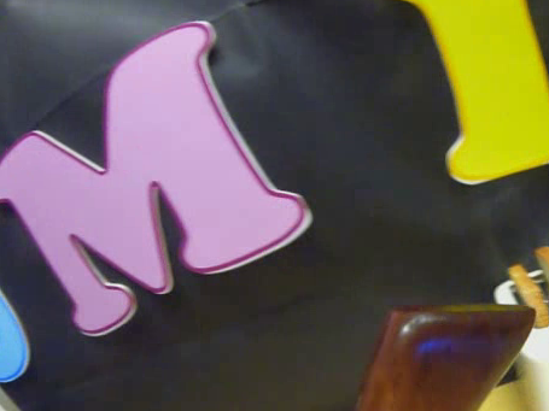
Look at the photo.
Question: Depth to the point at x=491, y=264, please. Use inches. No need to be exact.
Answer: 16 inches

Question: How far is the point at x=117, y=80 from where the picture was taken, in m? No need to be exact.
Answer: 0.41 metres

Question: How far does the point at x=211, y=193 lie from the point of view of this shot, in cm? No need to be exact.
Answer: 43 centimetres

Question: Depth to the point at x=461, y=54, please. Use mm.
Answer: 343 millimetres

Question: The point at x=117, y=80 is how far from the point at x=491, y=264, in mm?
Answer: 518 millimetres

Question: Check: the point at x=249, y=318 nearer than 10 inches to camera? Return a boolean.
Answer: false

